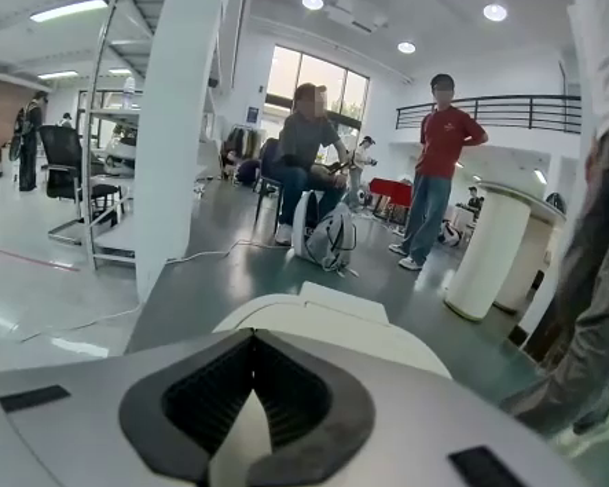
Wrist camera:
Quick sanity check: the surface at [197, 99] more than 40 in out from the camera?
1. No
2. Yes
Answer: 1. No
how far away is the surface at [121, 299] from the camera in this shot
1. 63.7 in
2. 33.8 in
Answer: 2. 33.8 in
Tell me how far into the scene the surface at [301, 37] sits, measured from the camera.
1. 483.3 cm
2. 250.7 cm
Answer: 1. 483.3 cm
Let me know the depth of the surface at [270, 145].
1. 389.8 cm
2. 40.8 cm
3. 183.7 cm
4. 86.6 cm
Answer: 3. 183.7 cm
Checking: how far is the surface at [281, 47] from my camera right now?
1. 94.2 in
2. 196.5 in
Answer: 2. 196.5 in
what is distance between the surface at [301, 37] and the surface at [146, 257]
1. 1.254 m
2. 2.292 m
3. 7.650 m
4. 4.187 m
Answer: 3. 7.650 m
